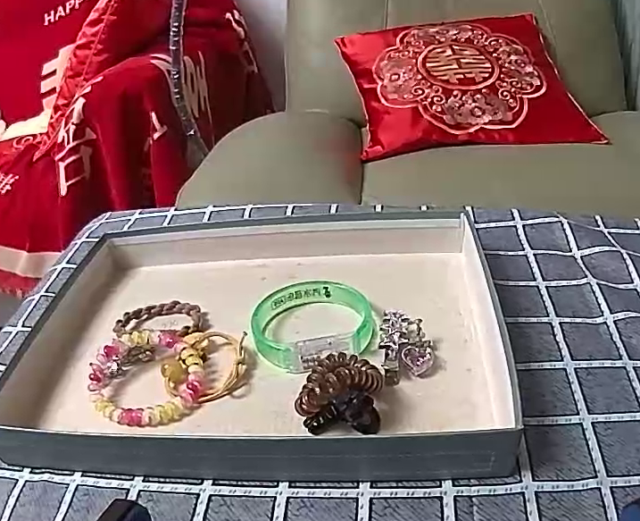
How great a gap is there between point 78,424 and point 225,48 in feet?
4.099

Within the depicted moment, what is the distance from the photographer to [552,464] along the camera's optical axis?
24.0 centimetres

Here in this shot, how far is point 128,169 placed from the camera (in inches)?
35.33

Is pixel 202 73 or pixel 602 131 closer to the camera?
pixel 602 131

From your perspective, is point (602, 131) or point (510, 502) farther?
point (602, 131)

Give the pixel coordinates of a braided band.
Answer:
[157,318]

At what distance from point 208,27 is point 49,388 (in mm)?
1276

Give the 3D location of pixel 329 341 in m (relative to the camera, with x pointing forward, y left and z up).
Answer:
(0.312, -0.005, -0.046)

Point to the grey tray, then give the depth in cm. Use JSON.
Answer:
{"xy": [255, 449], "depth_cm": 23.9}

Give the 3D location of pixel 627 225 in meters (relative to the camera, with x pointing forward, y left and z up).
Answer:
(0.435, -0.271, 0.039)

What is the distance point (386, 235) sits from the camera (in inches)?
16.19

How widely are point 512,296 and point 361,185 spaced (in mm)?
459

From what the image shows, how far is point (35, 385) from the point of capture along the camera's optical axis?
1.043 ft

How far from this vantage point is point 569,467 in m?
0.237

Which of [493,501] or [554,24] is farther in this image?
[554,24]

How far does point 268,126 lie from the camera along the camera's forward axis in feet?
3.033

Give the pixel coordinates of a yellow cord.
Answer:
(220, 365)

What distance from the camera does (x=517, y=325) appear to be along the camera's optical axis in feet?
1.098

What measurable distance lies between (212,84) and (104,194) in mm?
460

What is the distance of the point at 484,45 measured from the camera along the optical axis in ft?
3.158
